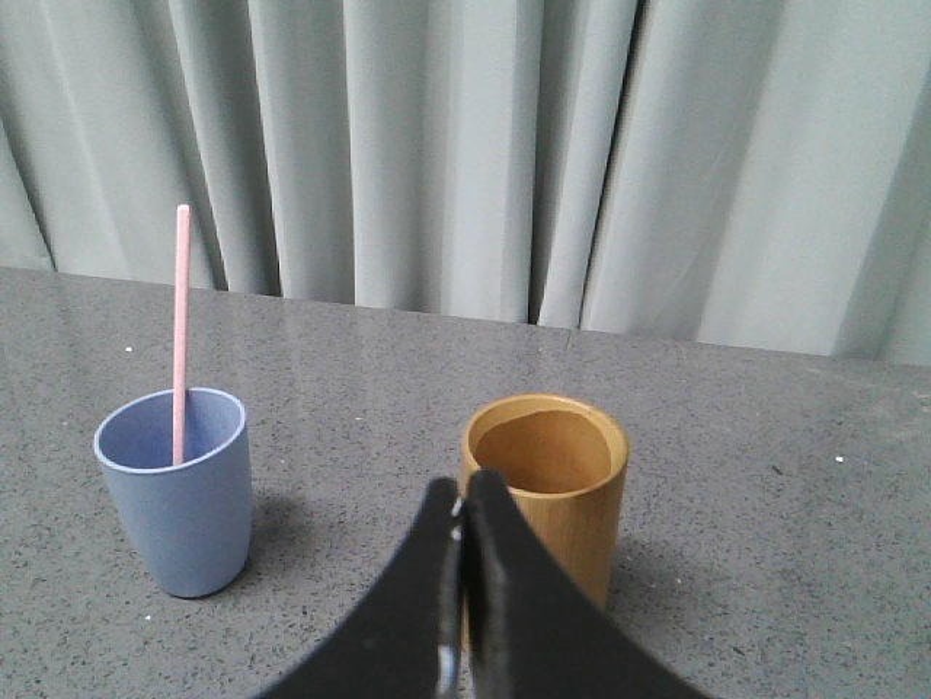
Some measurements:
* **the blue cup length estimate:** 12.0 centimetres.
